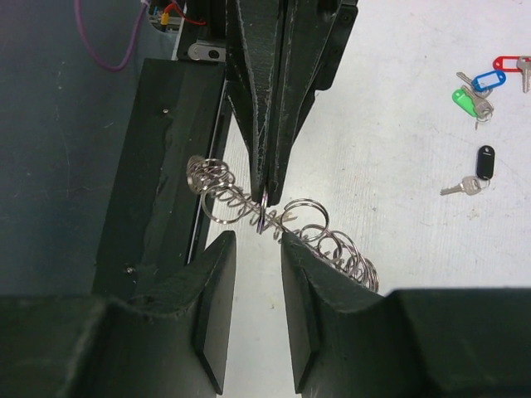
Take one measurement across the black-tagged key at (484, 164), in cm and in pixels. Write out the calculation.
True size: about 4.8 cm
Endpoints: (484, 179), (486, 145)
Size in the image = sqrt((486 - 484)^2 + (179 - 145)^2) = 34 px
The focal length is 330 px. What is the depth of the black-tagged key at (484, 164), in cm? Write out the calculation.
Depth = focal length * true size / size in the image = 330 * 4.8 / 34 = 46.6 cm
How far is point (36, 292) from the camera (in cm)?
47.4
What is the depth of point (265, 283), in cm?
44.2
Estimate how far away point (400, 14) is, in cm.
49.2
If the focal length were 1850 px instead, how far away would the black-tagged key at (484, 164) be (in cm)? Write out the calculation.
Depth = focal length * true size / size in the image = 1850 * 4.8 / 34 = 261.2 cm
